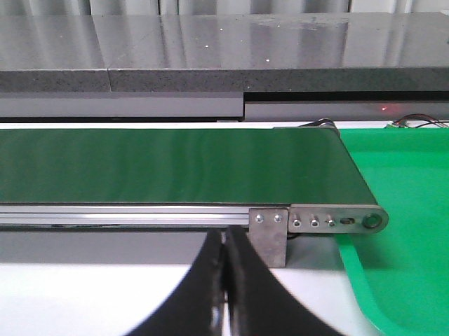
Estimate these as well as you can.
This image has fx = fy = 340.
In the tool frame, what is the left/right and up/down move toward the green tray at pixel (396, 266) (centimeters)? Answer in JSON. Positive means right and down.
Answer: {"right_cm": 15.4, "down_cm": 13.1}
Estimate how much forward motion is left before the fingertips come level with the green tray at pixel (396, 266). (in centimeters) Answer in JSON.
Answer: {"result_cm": 16.6}
